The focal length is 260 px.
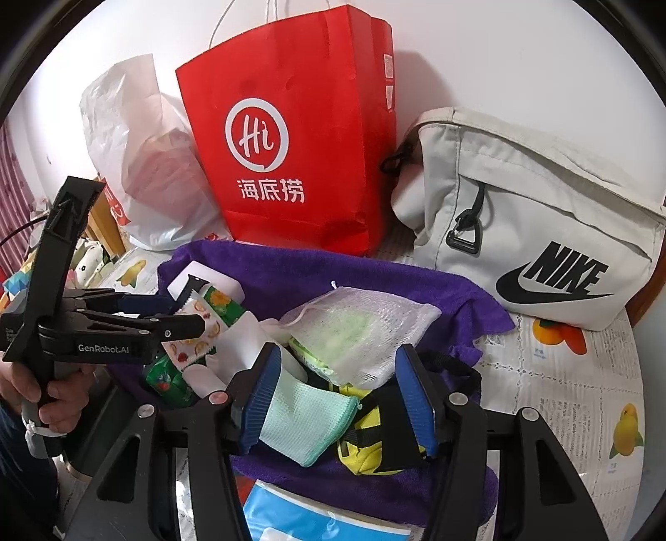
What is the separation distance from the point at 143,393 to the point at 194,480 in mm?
193

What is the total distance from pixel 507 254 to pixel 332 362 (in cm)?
17.1

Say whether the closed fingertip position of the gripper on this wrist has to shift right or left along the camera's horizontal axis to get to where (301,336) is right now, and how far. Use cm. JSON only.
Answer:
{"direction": "left", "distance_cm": 2.8}

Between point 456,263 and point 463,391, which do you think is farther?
point 456,263

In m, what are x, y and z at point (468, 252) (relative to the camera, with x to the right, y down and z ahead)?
(0.117, -0.027, 0.209)

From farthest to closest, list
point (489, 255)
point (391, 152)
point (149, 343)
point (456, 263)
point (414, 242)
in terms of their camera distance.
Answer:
point (414, 242), point (391, 152), point (456, 263), point (489, 255), point (149, 343)

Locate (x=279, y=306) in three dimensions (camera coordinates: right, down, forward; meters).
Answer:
(-0.061, 0.025, 0.264)

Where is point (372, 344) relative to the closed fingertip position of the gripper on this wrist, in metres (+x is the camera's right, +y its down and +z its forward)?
(0.022, 0.005, 0.038)

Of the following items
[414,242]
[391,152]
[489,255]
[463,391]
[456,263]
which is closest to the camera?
[463,391]

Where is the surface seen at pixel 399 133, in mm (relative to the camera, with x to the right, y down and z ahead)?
(76, -183, 271)

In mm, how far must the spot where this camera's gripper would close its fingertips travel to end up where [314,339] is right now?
54

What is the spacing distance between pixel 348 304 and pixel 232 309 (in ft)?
0.38

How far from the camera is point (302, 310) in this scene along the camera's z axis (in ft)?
0.67

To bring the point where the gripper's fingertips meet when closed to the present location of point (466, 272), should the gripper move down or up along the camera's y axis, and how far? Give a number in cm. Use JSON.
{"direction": "up", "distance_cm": 4.6}

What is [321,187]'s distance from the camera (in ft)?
0.79

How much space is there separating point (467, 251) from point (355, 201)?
0.12 m

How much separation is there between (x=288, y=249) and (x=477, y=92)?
296 mm

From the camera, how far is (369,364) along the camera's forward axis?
0.528ft

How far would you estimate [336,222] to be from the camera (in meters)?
0.26

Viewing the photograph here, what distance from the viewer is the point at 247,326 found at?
170 mm

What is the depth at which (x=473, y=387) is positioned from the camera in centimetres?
14.0

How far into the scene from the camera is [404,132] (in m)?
0.27

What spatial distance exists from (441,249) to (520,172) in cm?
10.6

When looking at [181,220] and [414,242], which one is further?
[181,220]

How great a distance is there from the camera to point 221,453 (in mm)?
51

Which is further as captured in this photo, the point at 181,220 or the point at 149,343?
the point at 181,220

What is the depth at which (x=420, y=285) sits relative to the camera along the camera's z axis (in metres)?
0.23
